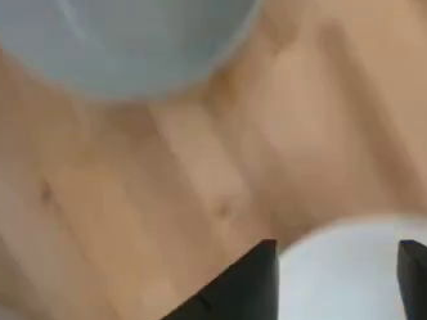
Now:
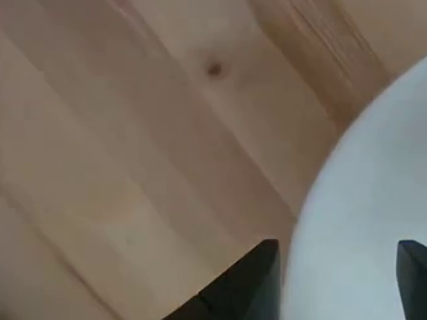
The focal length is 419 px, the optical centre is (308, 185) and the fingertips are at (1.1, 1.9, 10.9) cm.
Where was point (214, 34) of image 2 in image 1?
[226, 192]
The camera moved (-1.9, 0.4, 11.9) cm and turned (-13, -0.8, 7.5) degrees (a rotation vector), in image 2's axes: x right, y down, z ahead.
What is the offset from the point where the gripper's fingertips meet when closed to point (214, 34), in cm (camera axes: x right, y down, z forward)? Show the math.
Same point in image 1: (226, 192)
Lens distortion: small
Corrected for the turn = (226, 192) rotated by (13, 0.8, -7.5) degrees = (226, 107)
Parallax in y = 107 − 34 = 73 px
Pixels from centre = 107 − 185 = -78 px
Depth = (focal length × move down − pixels from centre × move ahead) / parallax = (419 × 0.4 − (-78) × 11.9) / 73 = (167.6 − (-928.2)) / 73 = 1095.8 / 73 = 15.0 cm
Right of the camera = (x − centre x) × depth / focal length = (214 − 308) × 15.0 / 419 = -3.4 cm
Down from the camera = (y − centre y) × depth / focal length = (34 − 185) × 15.0 / 419 = -5.4 cm
Offset = (right, down, depth) − fingertips = (-3.4, -5.4, 15.0) − (1.1, 1.9, 10.9) = (-4.5, -7.3, 4.1) cm
Between the fingers? no
